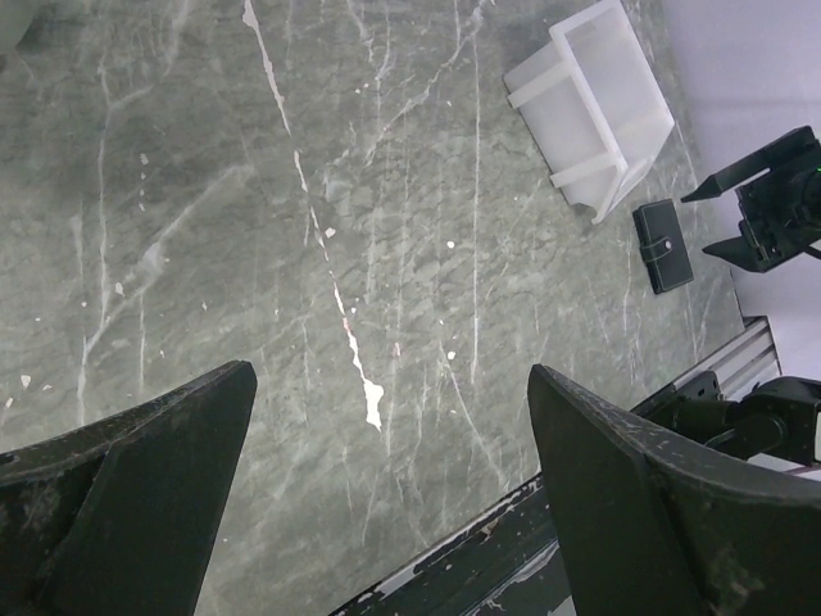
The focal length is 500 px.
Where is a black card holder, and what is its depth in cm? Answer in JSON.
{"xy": [665, 257], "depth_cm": 58.8}
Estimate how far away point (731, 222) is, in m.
0.725
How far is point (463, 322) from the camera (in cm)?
43.3
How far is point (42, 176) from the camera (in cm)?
28.0
